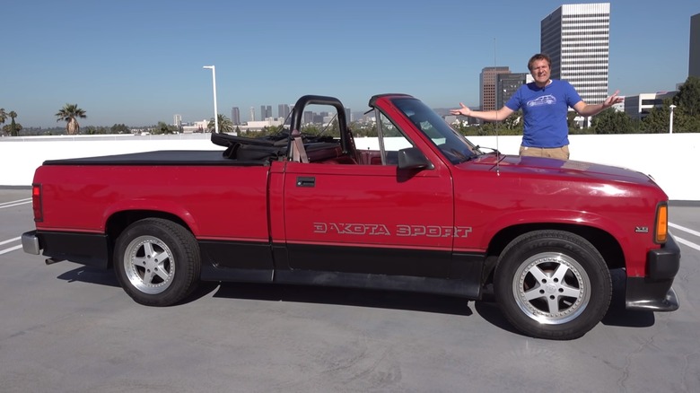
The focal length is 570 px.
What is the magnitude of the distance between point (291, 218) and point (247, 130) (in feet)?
74.3

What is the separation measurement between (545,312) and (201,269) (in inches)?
108

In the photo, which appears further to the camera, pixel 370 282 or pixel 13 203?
pixel 13 203

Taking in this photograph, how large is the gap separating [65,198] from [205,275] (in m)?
1.43

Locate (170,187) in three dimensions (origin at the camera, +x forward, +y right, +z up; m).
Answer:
(4.61, -1.47, 0.08)

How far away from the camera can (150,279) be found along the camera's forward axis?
15.8 ft

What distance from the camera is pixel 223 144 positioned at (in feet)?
16.9

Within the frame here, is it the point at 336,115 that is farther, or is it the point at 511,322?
the point at 336,115

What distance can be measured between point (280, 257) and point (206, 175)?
2.90 ft

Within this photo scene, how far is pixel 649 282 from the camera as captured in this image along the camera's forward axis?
12.5ft

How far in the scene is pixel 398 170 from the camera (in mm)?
4141

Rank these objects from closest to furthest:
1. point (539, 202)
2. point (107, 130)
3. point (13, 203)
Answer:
1. point (539, 202)
2. point (13, 203)
3. point (107, 130)

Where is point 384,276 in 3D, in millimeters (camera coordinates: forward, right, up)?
(4289, 262, -609)

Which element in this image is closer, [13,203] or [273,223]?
[273,223]

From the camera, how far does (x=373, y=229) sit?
4180mm

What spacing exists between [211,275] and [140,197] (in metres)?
0.87

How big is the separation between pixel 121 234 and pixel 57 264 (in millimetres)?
2267

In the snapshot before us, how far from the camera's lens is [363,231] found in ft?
13.8

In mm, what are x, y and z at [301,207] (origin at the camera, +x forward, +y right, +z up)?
(4301, -365, -85)

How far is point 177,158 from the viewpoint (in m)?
5.25

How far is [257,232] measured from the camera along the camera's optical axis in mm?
4469

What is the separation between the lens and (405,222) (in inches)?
162

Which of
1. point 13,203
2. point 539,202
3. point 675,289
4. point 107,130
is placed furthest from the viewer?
point 107,130
